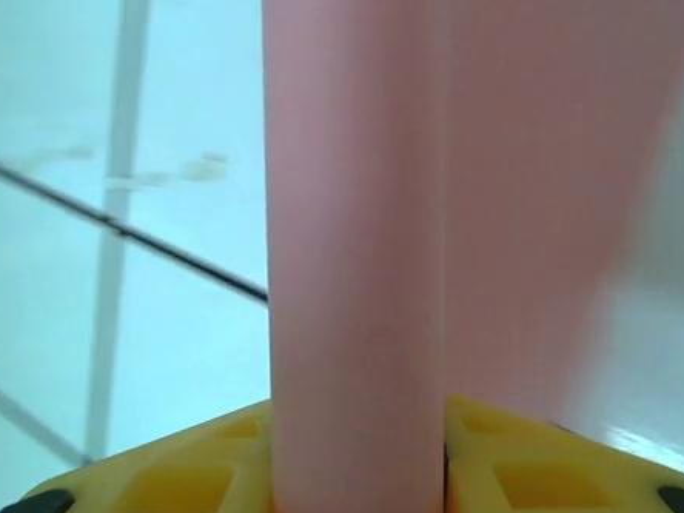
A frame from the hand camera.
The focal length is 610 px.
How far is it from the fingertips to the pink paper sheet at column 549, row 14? 8.9 centimeters
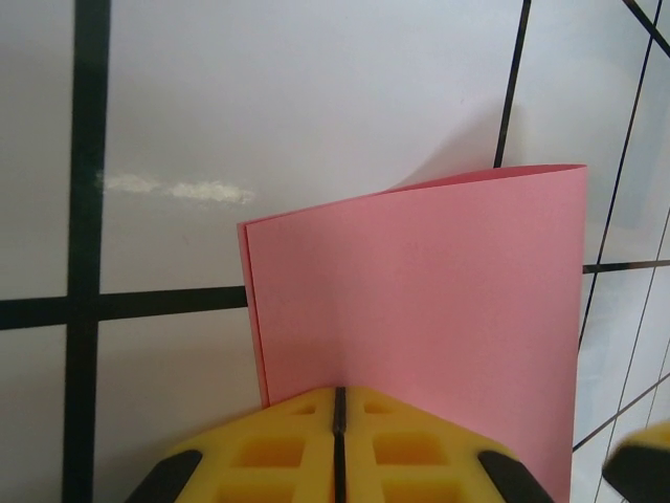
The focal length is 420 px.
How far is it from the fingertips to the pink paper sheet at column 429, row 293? 3.2 centimeters
